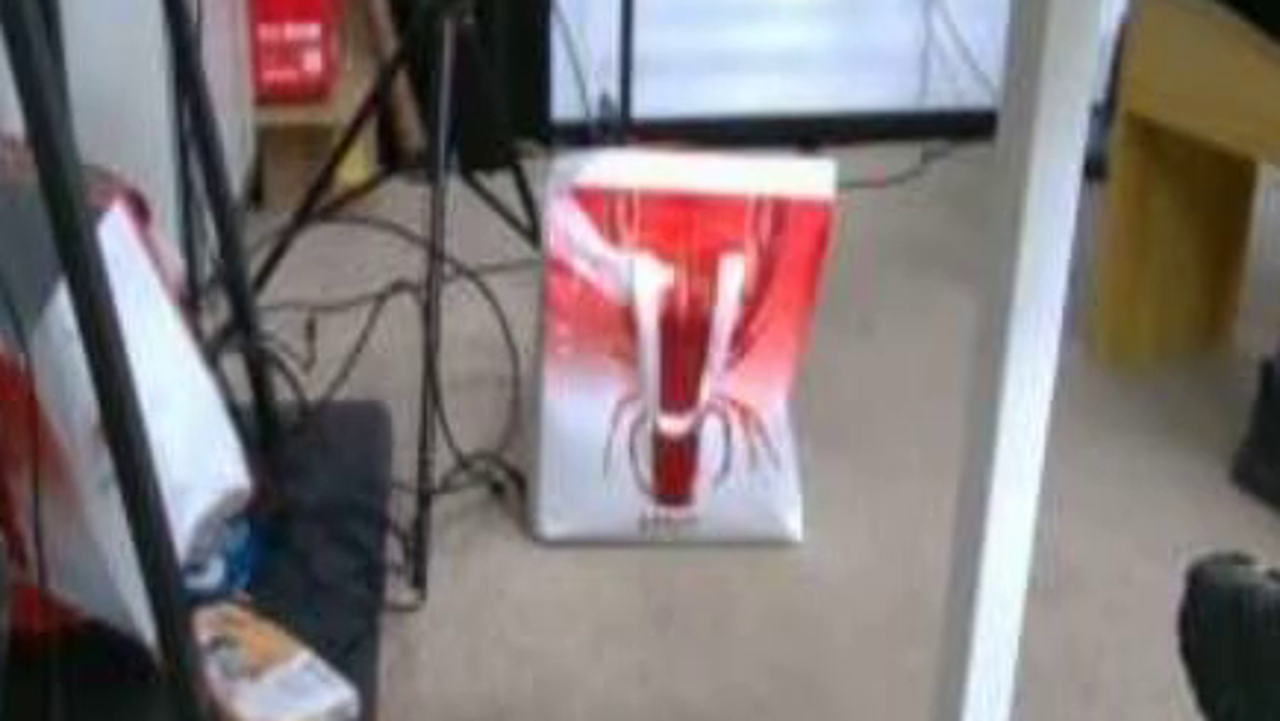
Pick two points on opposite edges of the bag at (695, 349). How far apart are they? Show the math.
True size ≈ 27.0 cm
Opposite edges: (542, 342), (801, 354)
Size in pixels = √((801 − 542)² + (354 − 342)²) = 259 px
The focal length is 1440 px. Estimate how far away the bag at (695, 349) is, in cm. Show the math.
Depth = focal length × true size ÷ size in pixels = 1440 × 27.0 ÷ 259 = 150.1 cm
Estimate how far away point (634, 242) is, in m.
1.487
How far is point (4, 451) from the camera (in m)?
1.137
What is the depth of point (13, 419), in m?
1.091
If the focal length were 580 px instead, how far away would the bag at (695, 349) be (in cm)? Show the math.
Depth = focal length × true size ÷ size in pixels = 580 × 27.0 ÷ 259 = 60.5 cm
